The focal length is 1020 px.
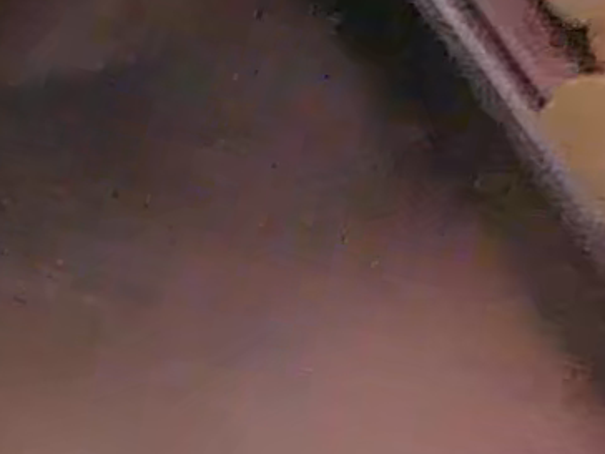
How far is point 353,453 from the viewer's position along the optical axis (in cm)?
48.6

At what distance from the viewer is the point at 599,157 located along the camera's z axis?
19.67 inches

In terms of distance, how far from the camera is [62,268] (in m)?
0.499

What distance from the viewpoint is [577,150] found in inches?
20.01

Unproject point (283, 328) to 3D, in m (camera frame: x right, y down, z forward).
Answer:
(-0.010, 0.050, 0.499)

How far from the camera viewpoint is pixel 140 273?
19.79 inches

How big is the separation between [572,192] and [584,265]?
0.037 m

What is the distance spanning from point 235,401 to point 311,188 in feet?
0.363

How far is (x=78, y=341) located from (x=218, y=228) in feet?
0.289

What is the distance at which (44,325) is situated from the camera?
0.497 meters

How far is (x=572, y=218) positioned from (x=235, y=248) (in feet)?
0.536

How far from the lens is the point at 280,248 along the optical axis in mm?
504

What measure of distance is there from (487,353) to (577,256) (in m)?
0.062

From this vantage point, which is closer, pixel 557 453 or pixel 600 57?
pixel 557 453

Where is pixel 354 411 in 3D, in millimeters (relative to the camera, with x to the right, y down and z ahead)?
(25, 89, 491)

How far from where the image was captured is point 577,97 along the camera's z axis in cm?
52.0

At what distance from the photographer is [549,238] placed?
0.493m

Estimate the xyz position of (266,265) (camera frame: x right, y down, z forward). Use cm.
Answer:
(-1.8, 1.9, 50.3)

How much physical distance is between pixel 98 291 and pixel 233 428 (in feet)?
0.308
